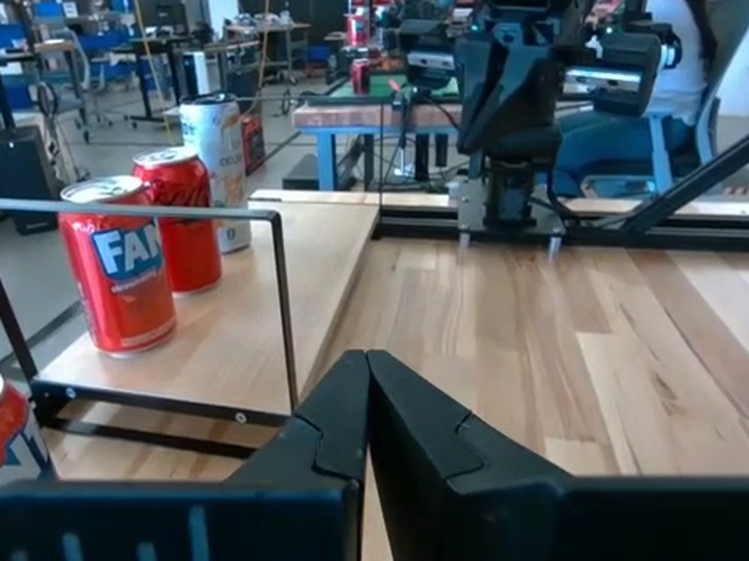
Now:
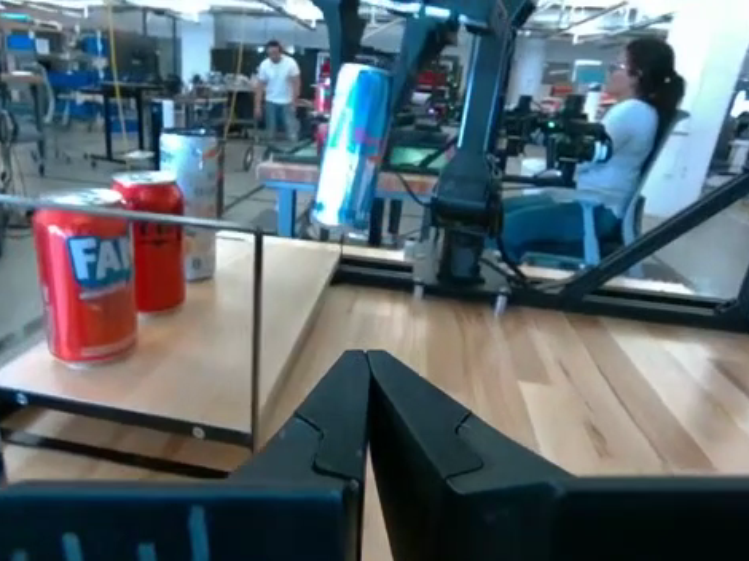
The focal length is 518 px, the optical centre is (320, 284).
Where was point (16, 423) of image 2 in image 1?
[72, 412]
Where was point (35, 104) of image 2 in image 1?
[72, 70]
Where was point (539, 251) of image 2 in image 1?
[602, 172]
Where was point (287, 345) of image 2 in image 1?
[326, 316]
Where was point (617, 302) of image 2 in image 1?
[688, 232]
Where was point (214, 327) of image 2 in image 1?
[253, 301]
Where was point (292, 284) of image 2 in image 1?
[330, 246]
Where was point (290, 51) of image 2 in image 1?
out of view
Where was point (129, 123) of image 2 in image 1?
[164, 79]
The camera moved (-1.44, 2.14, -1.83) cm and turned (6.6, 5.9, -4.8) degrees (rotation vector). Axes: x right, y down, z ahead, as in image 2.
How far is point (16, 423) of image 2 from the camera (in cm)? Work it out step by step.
Same point in image 1: (72, 412)
Lens distortion: small
Corrected for the turn = (72, 412) rotated by (-6.6, -5.9, 4.8) degrees = (-21, 461)
Shift in y = 461 - 423 = 38 px
Pixels from centre = 461 - 284 = 177 px
Depth = (focal length * move down - pixels from centre * move ahead) / shift = (518 * 2.14 - 177 * (-1.83)) / 38 = (1108.52 - (-323.91)) / 38 = 1432.43 / 38 = 37.7 cm
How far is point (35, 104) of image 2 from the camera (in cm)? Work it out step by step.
Same point in image 1: (72, 70)
Lens distortion: small
Corrected for the turn = (72, 70) rotated by (-6.6, -5.9, 4.8) degrees = (32, 105)
Shift in x = 32 - 35 = -3 px, too small to triangulate
Depth by eye ~ 466.8 cm
